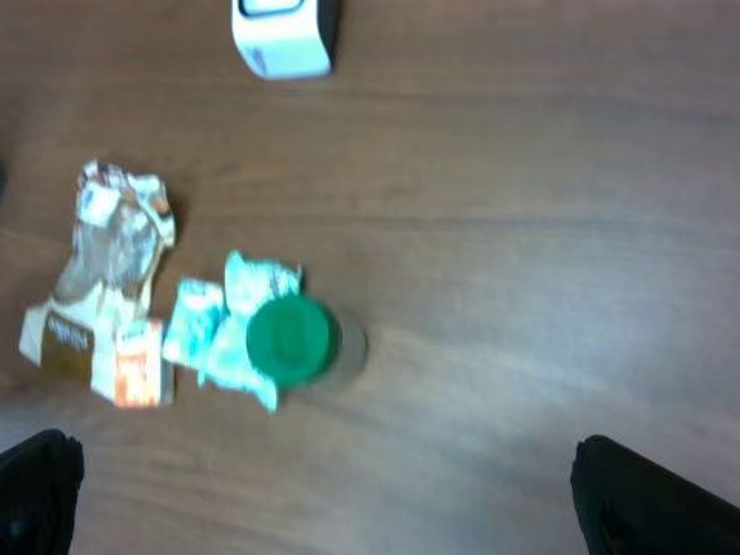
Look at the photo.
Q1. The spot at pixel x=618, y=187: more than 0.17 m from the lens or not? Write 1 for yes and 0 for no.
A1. 1

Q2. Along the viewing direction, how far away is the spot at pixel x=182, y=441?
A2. 0.45 m.

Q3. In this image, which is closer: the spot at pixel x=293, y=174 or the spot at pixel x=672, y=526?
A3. The spot at pixel x=672, y=526.

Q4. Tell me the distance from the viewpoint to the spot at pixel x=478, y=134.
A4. 0.43 m.

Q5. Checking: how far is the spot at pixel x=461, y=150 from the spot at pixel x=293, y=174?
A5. 0.16 m.

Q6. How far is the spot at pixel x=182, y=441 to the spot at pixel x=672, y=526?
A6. 0.45 m.

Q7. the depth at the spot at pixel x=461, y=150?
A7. 0.43 m.

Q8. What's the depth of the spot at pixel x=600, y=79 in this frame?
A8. 0.41 m.

